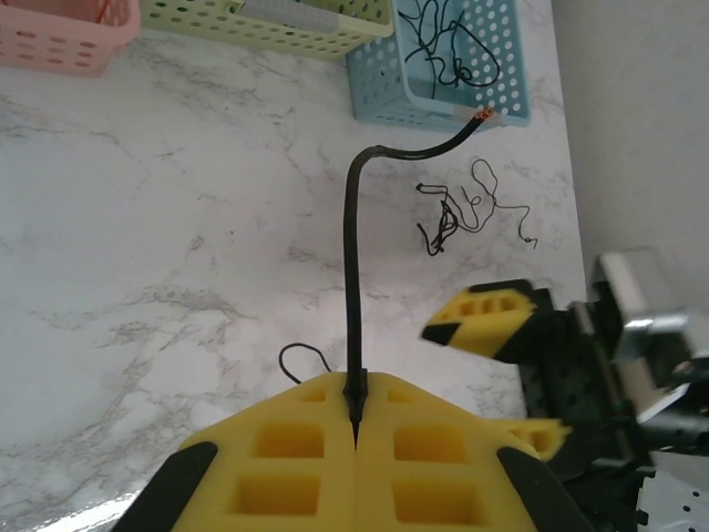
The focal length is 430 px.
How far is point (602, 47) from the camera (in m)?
0.733
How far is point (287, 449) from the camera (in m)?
0.075
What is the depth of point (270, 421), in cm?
7.2
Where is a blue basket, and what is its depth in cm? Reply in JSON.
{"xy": [392, 89], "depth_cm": 38.8}
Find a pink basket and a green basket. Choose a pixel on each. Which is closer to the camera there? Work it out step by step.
Pink basket: at (72, 38), depth: about 23.1 cm
Green basket: at (316, 28), depth: about 33.4 cm
Comparison: 23.1 < 33.4
Closer: pink basket
